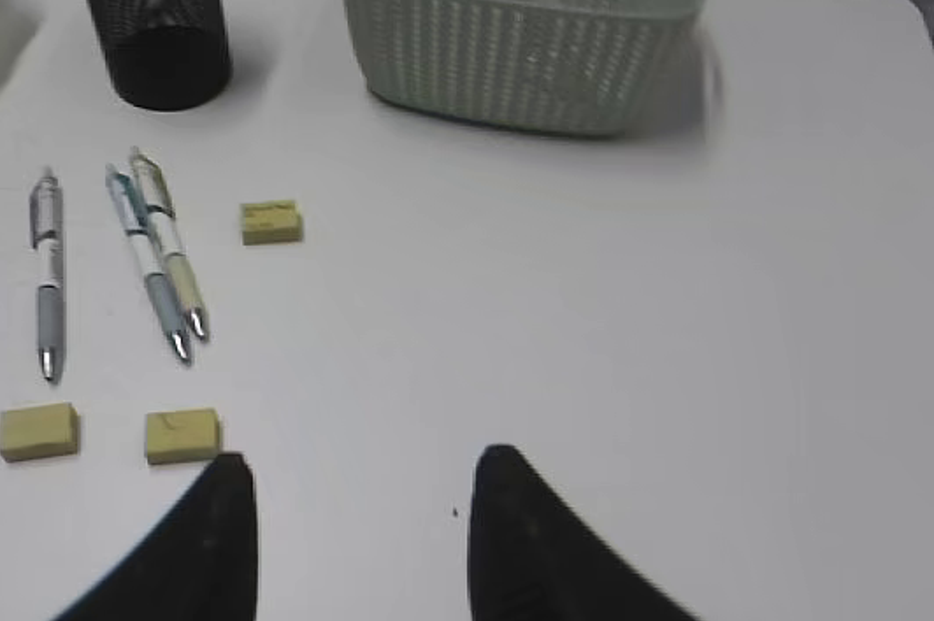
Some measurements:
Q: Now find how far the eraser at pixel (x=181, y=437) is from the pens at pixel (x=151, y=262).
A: Around 0.108 m, point to point.
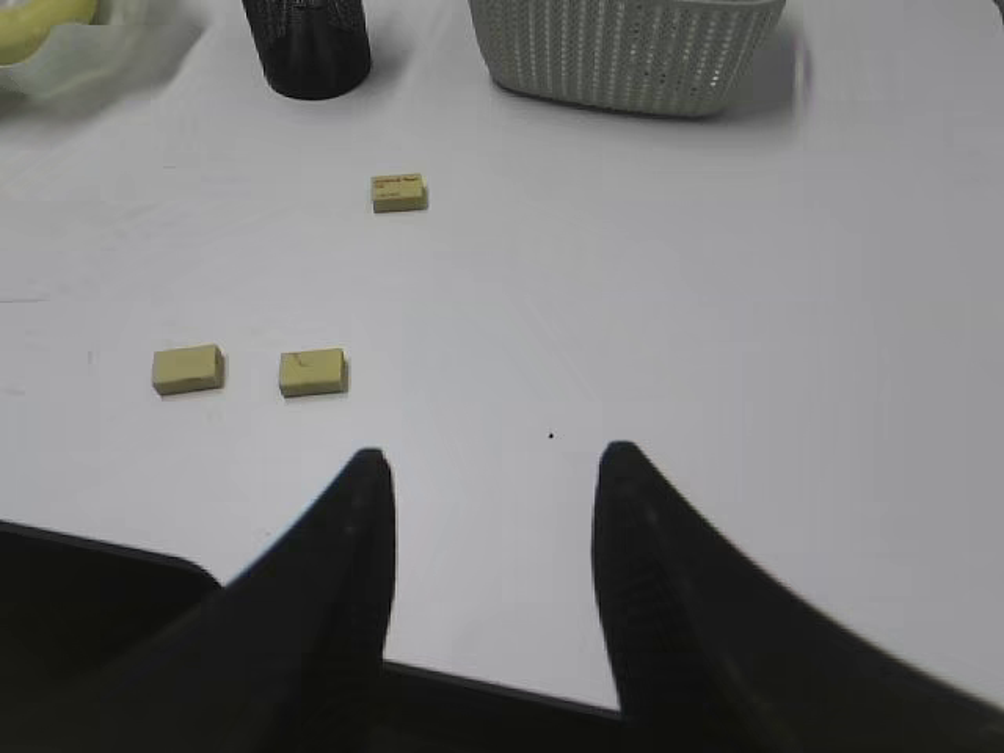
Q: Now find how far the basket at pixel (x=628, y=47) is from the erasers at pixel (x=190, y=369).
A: Around 0.310 m, point to point.
